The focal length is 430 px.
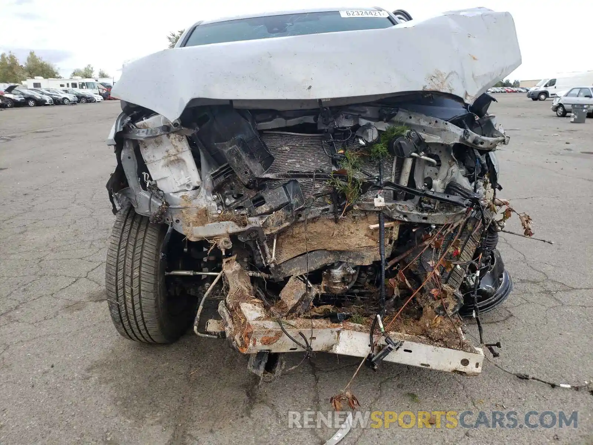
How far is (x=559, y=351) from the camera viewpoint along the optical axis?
2.69 metres

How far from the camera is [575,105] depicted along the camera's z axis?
57.2 feet

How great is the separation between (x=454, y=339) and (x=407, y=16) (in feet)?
11.0

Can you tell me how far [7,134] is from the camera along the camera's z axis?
13.7 m

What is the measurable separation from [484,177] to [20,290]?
3.76 metres

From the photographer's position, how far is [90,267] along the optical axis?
3.94 metres

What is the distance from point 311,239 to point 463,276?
100 centimetres

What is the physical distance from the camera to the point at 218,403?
2.29m

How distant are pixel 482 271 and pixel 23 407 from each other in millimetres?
2900

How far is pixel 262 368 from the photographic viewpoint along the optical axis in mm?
2090

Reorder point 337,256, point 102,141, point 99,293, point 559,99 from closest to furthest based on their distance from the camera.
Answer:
point 337,256, point 99,293, point 102,141, point 559,99

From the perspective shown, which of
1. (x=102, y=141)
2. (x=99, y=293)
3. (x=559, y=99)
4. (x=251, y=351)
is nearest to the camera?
(x=251, y=351)

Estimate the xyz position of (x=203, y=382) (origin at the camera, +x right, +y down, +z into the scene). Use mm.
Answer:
(-534, 917, 2461)

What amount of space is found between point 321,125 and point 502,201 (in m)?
1.50

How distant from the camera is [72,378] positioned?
249 centimetres

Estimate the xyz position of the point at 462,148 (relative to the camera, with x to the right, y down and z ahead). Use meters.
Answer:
(1.04, -0.46, 2.68)

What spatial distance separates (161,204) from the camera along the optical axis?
7.38ft

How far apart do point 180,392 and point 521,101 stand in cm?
3621

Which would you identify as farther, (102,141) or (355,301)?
(102,141)

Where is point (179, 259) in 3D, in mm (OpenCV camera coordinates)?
(-754, 235, 2754)

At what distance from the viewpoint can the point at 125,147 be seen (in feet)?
7.67

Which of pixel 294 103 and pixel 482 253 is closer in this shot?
pixel 294 103
